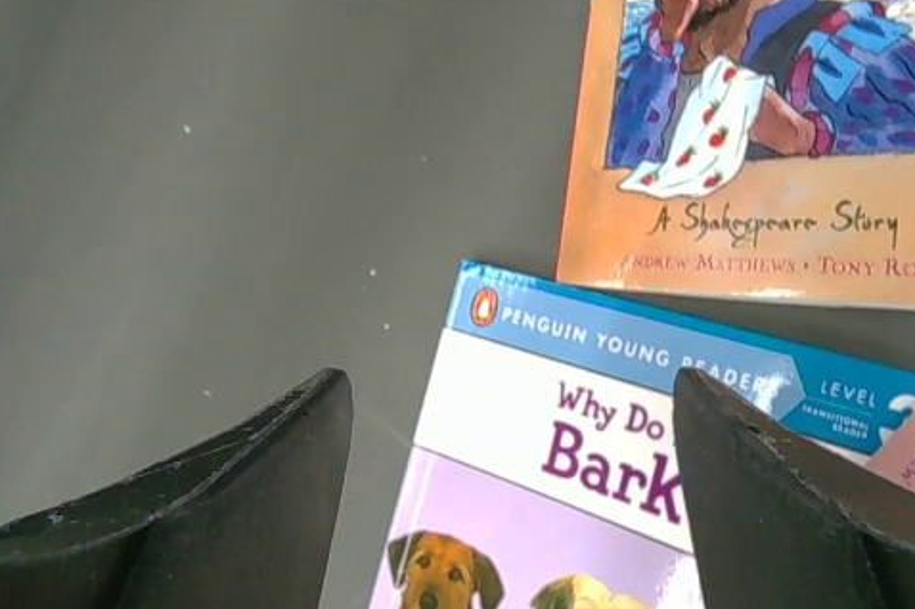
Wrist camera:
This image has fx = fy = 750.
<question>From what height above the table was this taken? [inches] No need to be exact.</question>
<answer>approximately 9 inches</answer>
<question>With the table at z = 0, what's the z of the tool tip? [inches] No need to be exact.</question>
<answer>approximately 3 inches</answer>
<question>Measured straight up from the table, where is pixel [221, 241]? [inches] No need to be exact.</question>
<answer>approximately 0 inches</answer>
